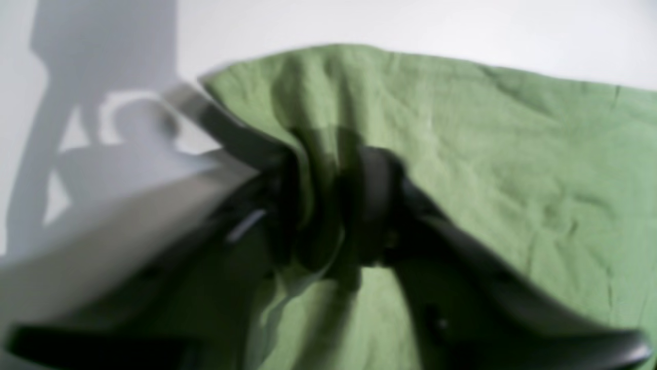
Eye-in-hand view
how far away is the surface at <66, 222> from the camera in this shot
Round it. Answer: 9 centimeters
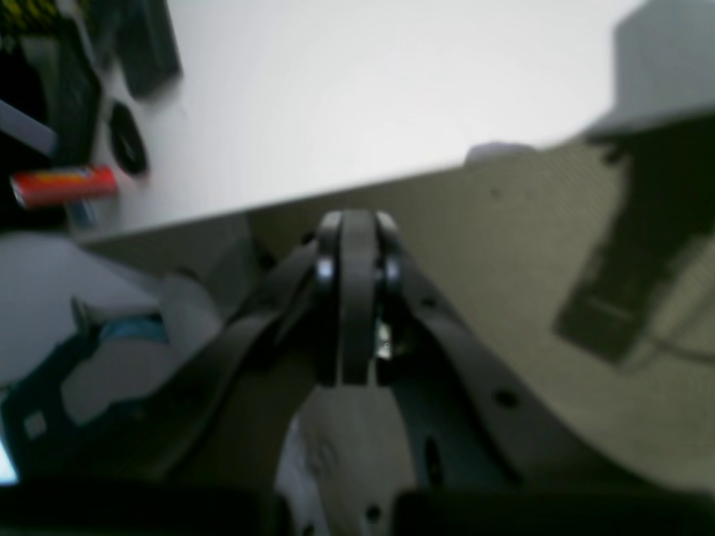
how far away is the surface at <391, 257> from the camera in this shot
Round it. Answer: 10 centimeters
